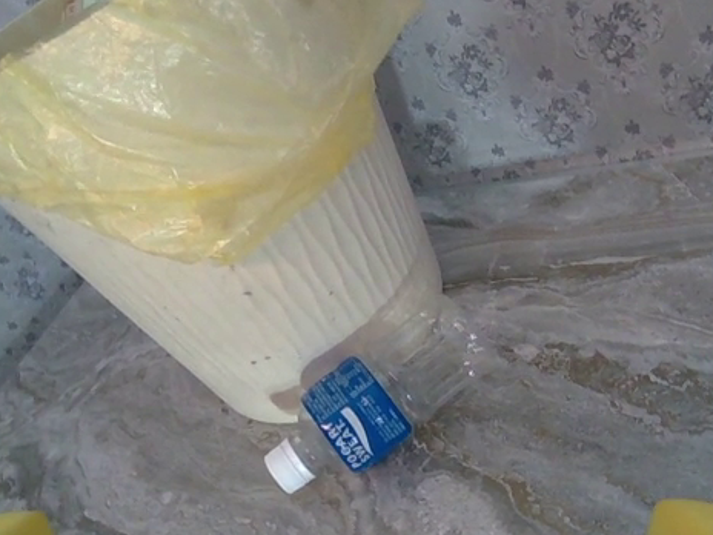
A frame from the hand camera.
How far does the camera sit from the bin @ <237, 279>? Maybe 342 millimeters.
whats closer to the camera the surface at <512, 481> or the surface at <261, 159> The surface at <261, 159>, I think.
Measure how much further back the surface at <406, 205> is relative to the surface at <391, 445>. I'd say 57 millimeters.
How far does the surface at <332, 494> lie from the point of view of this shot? The surface at <332, 494> sits about 390 millimeters away.
